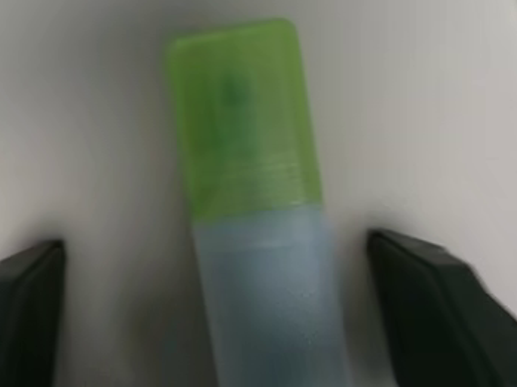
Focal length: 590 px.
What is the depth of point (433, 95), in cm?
11.6
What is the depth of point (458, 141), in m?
0.116
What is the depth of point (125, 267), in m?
0.121
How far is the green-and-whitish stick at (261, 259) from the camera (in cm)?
11.2
